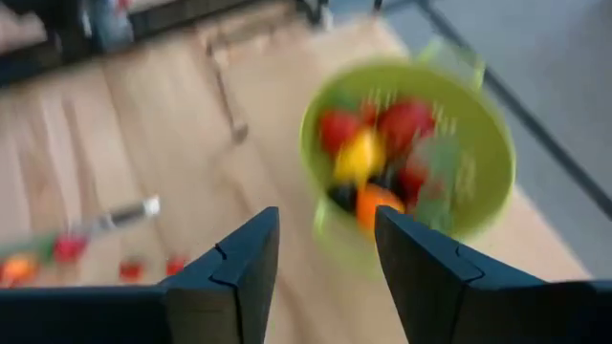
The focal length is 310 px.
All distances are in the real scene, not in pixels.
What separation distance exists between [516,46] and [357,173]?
196.4 cm

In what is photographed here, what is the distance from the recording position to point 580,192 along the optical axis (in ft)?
4.467

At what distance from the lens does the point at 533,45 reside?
5.551 ft

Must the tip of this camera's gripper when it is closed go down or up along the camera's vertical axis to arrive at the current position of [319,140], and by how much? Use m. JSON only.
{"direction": "up", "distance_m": 0.042}

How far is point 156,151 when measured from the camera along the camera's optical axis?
44.5 centimetres

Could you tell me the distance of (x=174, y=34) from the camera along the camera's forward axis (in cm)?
52.7

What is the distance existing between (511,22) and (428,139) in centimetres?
203.3

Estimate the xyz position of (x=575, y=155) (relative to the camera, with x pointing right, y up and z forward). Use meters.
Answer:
(1.257, 0.076, 1.434)

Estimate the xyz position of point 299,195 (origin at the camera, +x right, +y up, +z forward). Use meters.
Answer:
(-0.007, -0.032, 0.427)

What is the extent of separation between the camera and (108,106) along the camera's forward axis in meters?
0.471

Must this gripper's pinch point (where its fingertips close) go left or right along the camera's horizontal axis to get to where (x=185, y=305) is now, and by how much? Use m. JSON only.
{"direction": "left", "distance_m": 0.026}

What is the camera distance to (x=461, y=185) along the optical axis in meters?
0.233

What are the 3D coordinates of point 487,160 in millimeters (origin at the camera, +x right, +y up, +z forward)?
(135, 9, 229)

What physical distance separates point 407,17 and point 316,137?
1.826m

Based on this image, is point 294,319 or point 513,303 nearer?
point 513,303

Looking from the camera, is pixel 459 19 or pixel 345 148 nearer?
pixel 345 148

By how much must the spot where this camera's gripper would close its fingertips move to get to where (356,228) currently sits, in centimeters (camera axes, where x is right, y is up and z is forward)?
(2.2, -1.8, 9.1)

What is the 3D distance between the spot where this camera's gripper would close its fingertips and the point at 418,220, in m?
0.116

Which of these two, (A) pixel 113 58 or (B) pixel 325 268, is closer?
(B) pixel 325 268

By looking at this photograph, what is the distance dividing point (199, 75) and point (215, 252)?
1.589 ft

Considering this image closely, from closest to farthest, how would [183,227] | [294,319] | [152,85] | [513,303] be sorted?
[513,303], [294,319], [183,227], [152,85]

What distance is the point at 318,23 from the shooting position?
54.4 centimetres

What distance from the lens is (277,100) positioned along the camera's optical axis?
31.2cm

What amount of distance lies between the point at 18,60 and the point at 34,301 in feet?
2.061

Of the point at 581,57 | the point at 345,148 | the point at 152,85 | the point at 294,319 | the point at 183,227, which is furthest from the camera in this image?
the point at 581,57

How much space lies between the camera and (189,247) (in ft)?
1.298

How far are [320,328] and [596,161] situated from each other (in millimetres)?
1710
